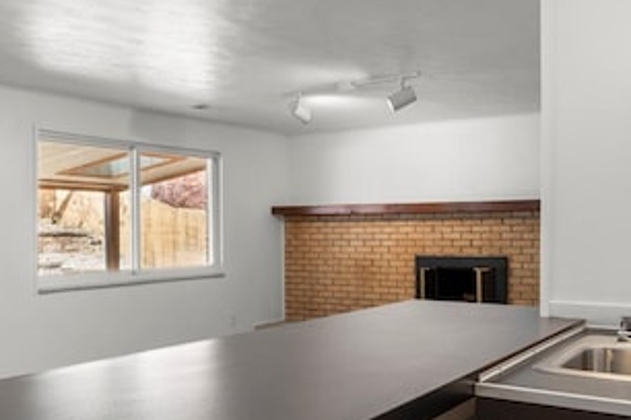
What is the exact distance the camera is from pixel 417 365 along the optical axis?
127cm

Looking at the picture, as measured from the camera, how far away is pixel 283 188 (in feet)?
24.3

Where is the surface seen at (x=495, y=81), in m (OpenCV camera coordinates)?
(1.33, -0.95, 4.35)

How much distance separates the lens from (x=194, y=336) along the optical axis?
6.58 meters

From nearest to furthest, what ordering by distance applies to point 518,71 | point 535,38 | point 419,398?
point 419,398 → point 535,38 → point 518,71

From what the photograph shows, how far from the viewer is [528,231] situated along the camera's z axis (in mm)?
5476

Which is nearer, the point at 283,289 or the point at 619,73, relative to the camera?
the point at 619,73

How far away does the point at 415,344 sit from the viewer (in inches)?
59.2

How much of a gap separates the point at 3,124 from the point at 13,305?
1.38 m

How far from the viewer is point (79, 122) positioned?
5722 millimetres

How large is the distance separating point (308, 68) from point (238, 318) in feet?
11.4

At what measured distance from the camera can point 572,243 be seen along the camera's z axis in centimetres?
187

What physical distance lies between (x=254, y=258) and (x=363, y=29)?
418 centimetres

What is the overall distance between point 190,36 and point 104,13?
45 centimetres

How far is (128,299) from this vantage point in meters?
5.97

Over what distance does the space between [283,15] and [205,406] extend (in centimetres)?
244

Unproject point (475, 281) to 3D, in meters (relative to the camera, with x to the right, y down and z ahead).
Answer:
(1.58, 0.70, 5.80)

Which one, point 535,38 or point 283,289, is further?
point 283,289

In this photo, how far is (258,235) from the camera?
23.5 feet

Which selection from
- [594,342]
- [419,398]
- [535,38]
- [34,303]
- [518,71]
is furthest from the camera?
[34,303]

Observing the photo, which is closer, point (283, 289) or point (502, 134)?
point (502, 134)

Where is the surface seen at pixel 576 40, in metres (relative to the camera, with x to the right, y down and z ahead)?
(0.85, -0.56, 1.89)

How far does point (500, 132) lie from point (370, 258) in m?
1.95
